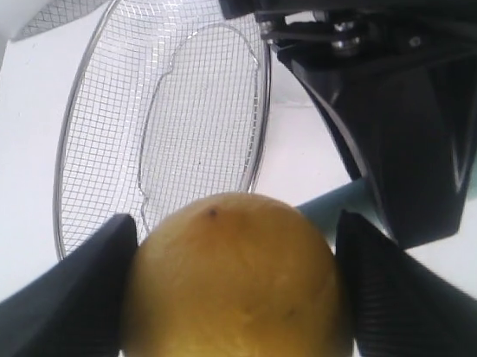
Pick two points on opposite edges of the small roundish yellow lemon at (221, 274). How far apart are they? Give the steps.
True size: about 4.8 cm
Opposite edges: (130, 274), (338, 274)
Size in pixels = 338 - 130 = 208 px
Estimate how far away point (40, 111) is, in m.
0.54
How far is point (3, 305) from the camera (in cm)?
7.4
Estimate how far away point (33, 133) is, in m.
0.54
